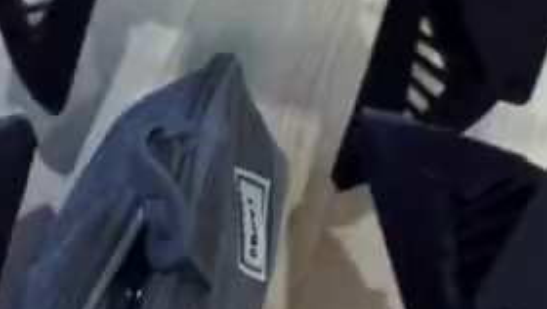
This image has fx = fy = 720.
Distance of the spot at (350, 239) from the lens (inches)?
Approx. 12.1 inches
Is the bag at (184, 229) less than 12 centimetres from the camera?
Nope
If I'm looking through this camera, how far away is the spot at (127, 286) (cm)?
Approx. 19.8 centimetres
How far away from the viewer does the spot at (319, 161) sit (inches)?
Approx. 12.3 inches
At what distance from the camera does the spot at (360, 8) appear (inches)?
Approx. 13.2 inches
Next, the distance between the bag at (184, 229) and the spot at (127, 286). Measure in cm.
Approx. 2.2 centimetres
